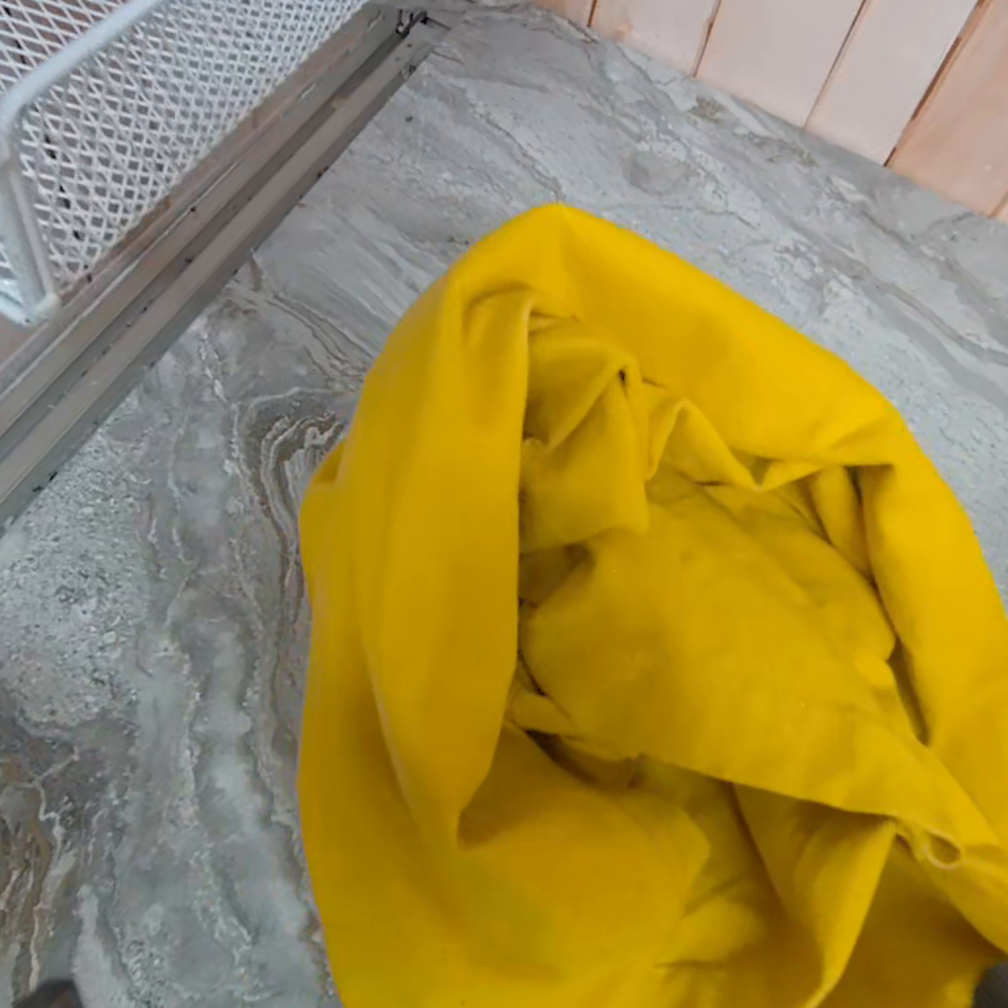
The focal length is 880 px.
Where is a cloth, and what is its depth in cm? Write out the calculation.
Position in the image: (672, 806)
Edge pixels: (301, 748), (1003, 613)
Size in pixels = sqrt((1003 - 301)^2 + (748 - 613)^2) = 715 px
Physical size ≈ 19.3 cm
Distance from the camera = focal length * physical size / size in pixels = 880 * 19.3 / 715 = 23.8 cm
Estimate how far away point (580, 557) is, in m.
0.23
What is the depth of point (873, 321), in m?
0.41
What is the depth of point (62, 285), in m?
0.17
